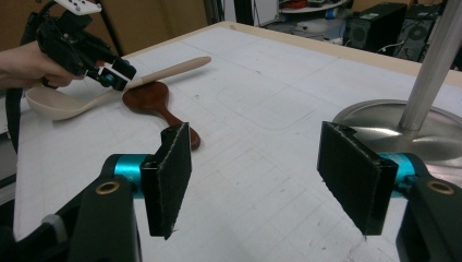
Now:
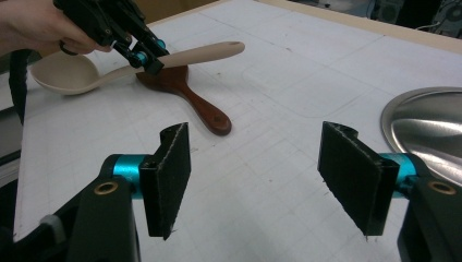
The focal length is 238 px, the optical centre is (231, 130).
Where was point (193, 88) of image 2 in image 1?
[172, 110]
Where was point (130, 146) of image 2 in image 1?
hidden
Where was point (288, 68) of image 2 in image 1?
[257, 88]
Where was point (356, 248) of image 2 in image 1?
[303, 231]
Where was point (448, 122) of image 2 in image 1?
[380, 128]
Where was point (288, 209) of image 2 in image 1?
[250, 205]
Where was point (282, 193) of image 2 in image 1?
[246, 193]
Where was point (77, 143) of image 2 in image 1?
[70, 162]
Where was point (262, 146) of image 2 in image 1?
[231, 156]
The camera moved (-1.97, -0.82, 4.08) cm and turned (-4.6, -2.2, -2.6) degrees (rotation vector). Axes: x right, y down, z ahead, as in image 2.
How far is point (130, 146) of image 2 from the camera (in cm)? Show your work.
Match in image 1: hidden, so can't triangulate
Estimated depth ≈ 25.4 cm
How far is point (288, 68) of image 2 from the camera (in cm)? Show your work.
Match in image 1: (257, 88)
Lens distortion: small
Corrected for the turn = (257, 88) rotated by (4.6, 2.2, 2.6) degrees = (269, 69)
Shift in x = 269 - 288 = -19 px
Pixels from centre = 269 - 231 = 38 px
Depth = (focal length · move right - pixels from centre · move ahead) / shift = (238 · (-1.97) - 38 · 4.08) / (-19) = (-468.86 - 155.04) / (-19) = -623.9 / (-19) = 32.8 cm
